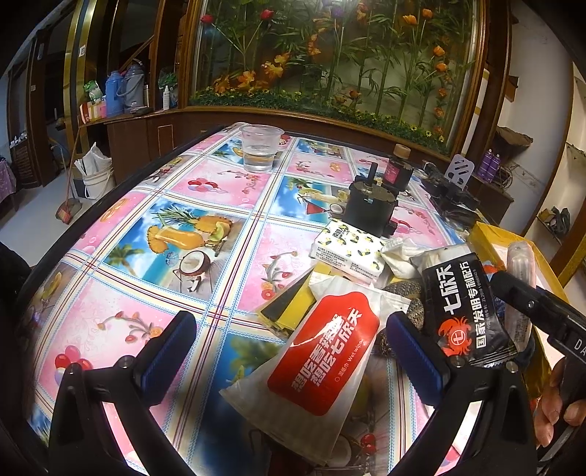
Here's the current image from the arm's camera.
Input: Looking at this photo, what's the depth of the surface at (422, 131)? I need it in mm. A rough figure will do. Use a full sentence.
Output: The depth of the surface at (422, 131) is 1142 millimetres.
Input: How much distance separates the camera from the surface at (362, 223)? I need it in mm. A rough figure will do. Use a full sentence.
Output: From the lens, the surface at (362, 223) is about 262 millimetres away.
Input: distance camera the surface at (116, 294)
I need it in mm. A rough figure will do. Use a full sentence.
Output: The surface at (116, 294) sits 153 millimetres from the camera.
Input: Tell me how far into the scene the surface at (212, 323) sits, measured from the camera. I need it in mm. A rough figure will do. Use a full sentence.
Output: The surface at (212, 323) sits 162 millimetres from the camera.
Input: Estimate the distance from the camera to the surface at (397, 104). I need it in mm. A rough figure will do. Use a full sentence.
Output: From the lens, the surface at (397, 104) is about 1093 millimetres away.
Input: What's the straight distance from the surface at (218, 263) over to the surface at (116, 294)? I need it in mm. A rough figure will do. Use a full sentence.
Output: Taking depth into account, the surface at (218, 263) and the surface at (116, 294) are 107 millimetres apart.
Input: Camera-to-surface at (188, 268) range? I need it in mm. A rough figure will do. Use a full sentence.
Output: The surface at (188, 268) appears at a camera distance of 197 millimetres.
